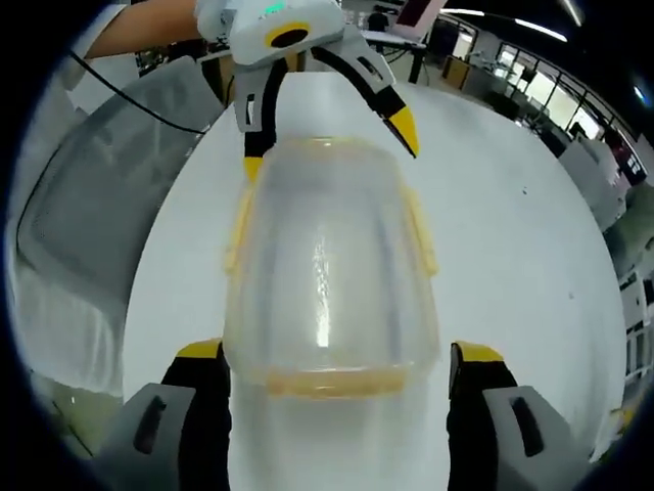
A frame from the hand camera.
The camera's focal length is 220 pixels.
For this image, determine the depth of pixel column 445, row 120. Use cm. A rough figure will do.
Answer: I'd say 38 cm.
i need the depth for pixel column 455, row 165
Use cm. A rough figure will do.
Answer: Looks like 29 cm.
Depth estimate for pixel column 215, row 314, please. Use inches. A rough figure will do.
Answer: Roughly 6 in from the viewpoint.
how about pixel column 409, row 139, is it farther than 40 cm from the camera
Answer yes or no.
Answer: No.
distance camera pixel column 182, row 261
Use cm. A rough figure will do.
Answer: About 18 cm from the camera.
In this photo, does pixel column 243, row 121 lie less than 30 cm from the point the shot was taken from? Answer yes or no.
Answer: Yes.
